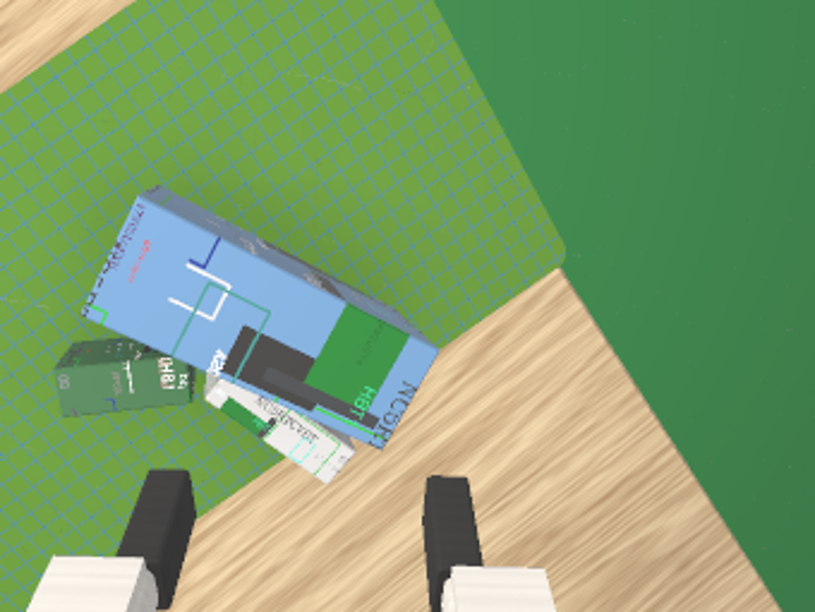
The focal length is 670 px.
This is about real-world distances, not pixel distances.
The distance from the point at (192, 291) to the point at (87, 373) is 0.07 meters.
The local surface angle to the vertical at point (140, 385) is 90 degrees.
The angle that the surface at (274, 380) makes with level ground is 0 degrees.
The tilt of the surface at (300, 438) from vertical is 90 degrees.
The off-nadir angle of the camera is 20 degrees.
